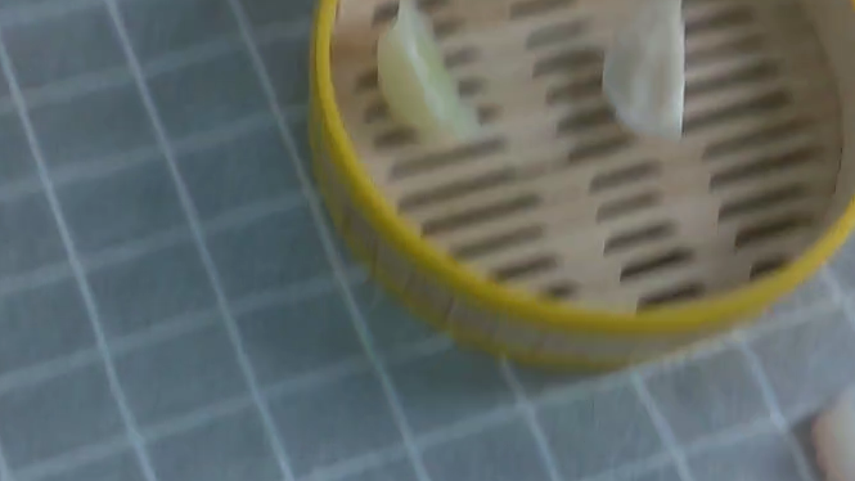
Q: Suppose the camera faces due south. Is the whitish dumpling at (646,63) on the west or east side of the greenish dumpling at (421,84)?
A: West
Q: If the picture were rotated 90 degrees clockwise, would the whitish dumpling at (646,63) appear below or above the greenish dumpling at (421,84)?
A: Below
